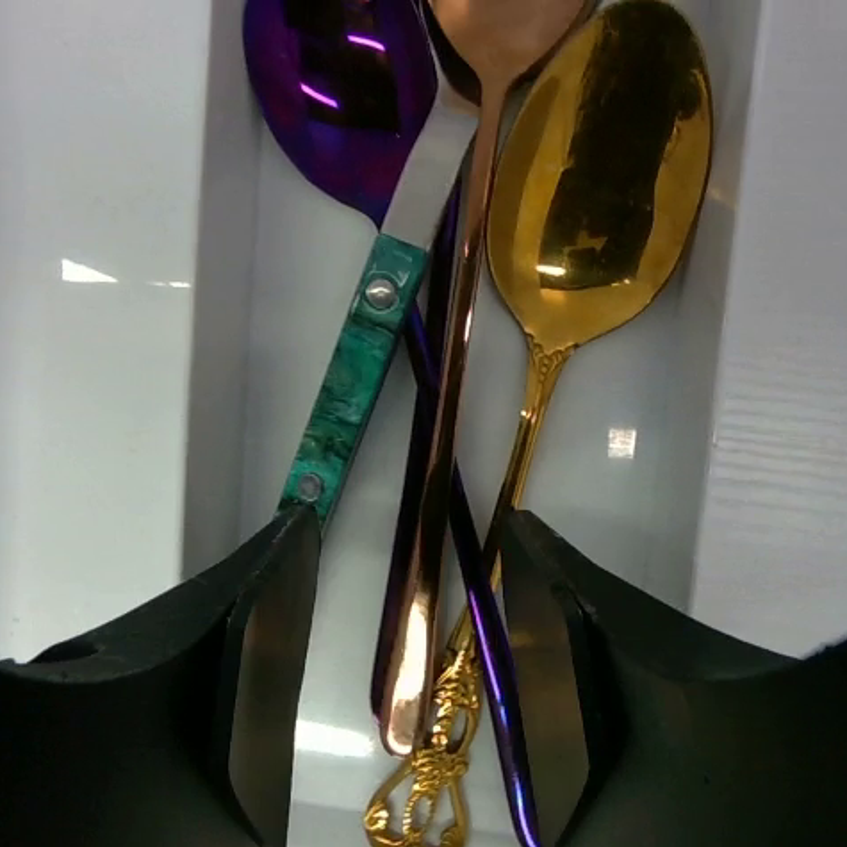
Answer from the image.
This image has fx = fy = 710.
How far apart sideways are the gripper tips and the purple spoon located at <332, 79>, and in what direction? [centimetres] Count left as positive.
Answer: 1.5
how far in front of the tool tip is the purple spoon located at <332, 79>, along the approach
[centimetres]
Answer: 6.4
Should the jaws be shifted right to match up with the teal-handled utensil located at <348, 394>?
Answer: No.
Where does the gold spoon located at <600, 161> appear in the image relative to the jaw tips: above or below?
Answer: Above.
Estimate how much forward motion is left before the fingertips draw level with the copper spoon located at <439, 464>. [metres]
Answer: 0.015
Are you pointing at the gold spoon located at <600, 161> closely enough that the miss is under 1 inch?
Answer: No.
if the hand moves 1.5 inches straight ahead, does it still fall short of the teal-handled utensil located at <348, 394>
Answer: No.
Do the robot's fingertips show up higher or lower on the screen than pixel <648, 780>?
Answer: Higher.
